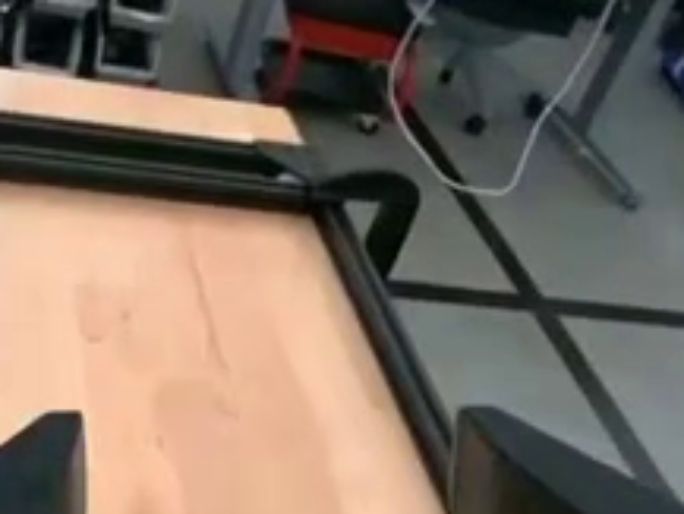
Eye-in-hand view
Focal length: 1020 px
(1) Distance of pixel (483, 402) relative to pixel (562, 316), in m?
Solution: 0.469 m
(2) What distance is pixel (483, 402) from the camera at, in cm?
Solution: 216.2 cm
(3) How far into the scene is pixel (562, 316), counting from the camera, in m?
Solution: 2.542 m
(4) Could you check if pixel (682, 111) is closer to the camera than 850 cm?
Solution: yes
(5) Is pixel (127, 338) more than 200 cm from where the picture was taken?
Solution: no
